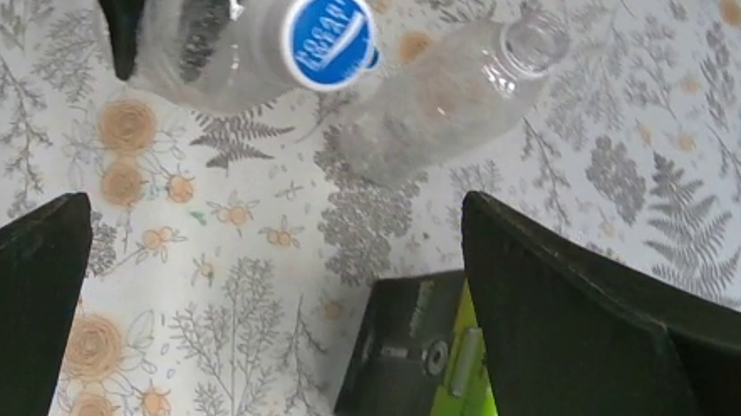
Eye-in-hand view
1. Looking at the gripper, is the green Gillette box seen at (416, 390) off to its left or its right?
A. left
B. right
B.
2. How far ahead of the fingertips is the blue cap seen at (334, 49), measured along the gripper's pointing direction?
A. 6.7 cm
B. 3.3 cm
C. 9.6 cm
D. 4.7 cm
D.
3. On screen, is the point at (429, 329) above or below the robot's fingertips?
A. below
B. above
A.
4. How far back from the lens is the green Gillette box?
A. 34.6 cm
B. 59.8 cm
A.
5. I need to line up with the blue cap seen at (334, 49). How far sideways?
1.5 cm right.
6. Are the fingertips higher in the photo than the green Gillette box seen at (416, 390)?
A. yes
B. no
A.
